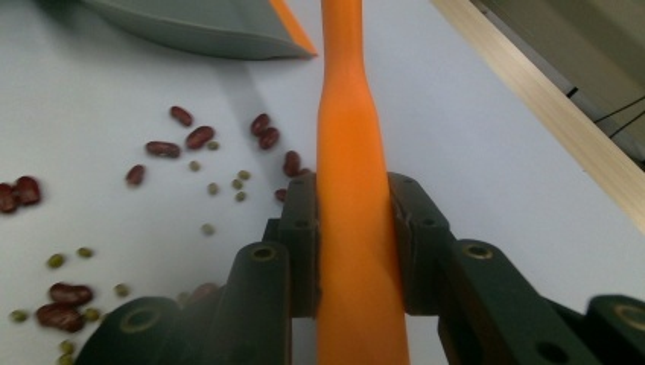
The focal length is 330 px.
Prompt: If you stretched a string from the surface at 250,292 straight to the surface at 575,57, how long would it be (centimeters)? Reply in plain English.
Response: The straight-line distance between the surface at 250,292 and the surface at 575,57 is 141.6 cm.

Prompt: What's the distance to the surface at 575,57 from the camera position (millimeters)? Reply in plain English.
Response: The surface at 575,57 sits 1094 mm from the camera.

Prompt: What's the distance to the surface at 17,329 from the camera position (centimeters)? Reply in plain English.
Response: The surface at 17,329 is at a depth of 11.3 cm.

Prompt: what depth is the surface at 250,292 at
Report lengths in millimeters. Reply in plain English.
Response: The distance between the lens and the surface at 250,292 is 58 mm.

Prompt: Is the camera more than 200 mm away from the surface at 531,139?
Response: yes

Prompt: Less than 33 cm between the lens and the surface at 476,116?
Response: yes

